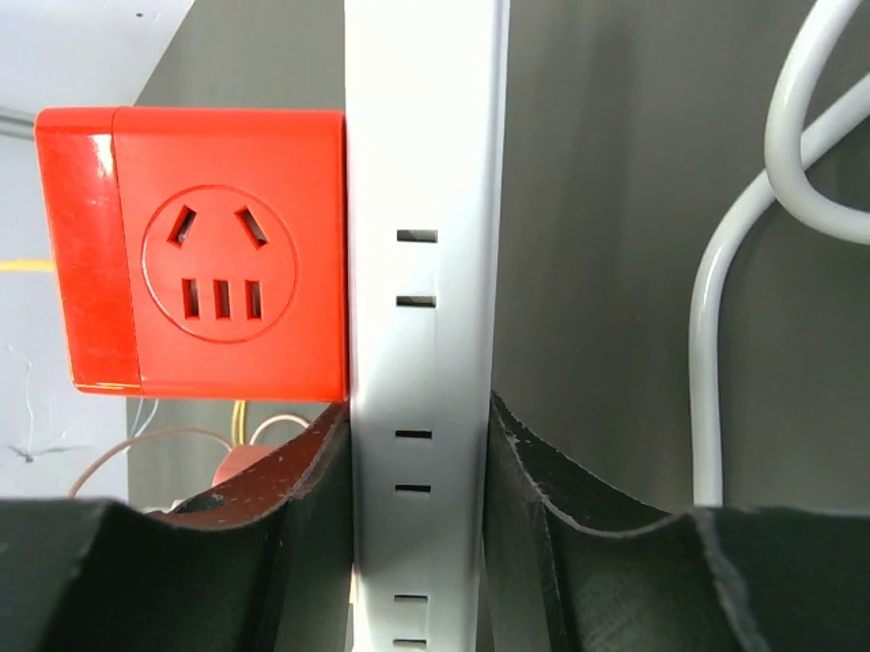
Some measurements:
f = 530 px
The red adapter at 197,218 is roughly 58 mm across.
